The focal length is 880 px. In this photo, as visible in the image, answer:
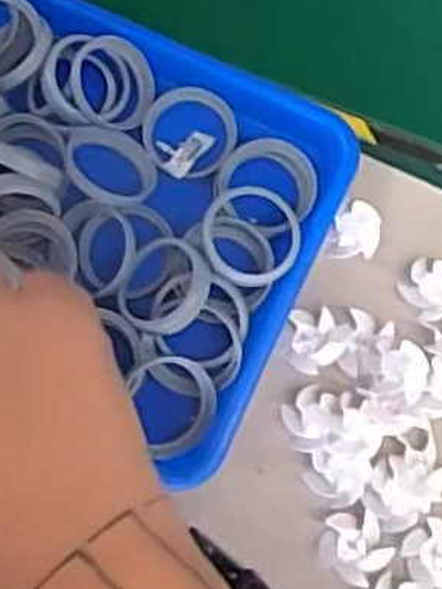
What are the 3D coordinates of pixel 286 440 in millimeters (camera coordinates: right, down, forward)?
(39, 87, 546)

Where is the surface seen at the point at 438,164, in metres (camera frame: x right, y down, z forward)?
(0.142, -0.086, 0.582)

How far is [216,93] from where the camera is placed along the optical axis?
1.876ft

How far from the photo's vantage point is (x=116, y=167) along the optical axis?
1.853ft

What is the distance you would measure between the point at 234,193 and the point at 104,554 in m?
0.321

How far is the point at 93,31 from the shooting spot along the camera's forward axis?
56.7cm

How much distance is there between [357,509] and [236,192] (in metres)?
0.199

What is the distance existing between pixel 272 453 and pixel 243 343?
69mm

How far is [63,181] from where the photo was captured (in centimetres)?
53.6

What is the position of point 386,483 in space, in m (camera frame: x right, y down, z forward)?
(0.096, 0.109, 0.533)

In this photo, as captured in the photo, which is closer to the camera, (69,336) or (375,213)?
(69,336)

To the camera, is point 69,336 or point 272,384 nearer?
point 69,336

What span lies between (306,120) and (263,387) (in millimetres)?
170

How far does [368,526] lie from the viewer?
1.739ft

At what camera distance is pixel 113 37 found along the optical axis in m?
0.559

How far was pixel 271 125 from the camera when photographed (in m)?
0.567

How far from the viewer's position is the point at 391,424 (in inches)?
20.94

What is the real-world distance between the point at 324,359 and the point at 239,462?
0.082 metres

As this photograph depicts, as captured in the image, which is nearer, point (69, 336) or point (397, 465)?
point (69, 336)

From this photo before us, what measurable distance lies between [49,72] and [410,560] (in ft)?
1.204

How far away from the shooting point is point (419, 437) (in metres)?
0.540
